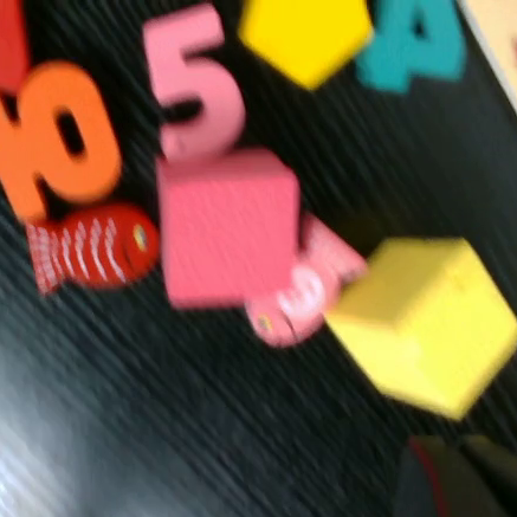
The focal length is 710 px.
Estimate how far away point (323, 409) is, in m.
0.248
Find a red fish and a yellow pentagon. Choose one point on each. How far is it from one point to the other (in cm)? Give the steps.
Red fish: at (95, 249), depth ≈ 21.4 cm
Yellow pentagon: at (307, 36), depth ≈ 19.8 cm
Gap across the image ≈ 8.3 cm
Depth gap = 21.4 - 19.8 = 1.6 cm
Distance = √(gap across the image² + depth gap²) = √(8.3² + 1.6²) = 8.5 cm
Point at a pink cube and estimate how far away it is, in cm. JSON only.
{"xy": [230, 228], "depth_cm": 20.2}
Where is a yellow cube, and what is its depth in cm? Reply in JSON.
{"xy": [428, 325], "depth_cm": 20.1}
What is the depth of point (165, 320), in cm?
23.1
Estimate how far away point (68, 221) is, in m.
0.215
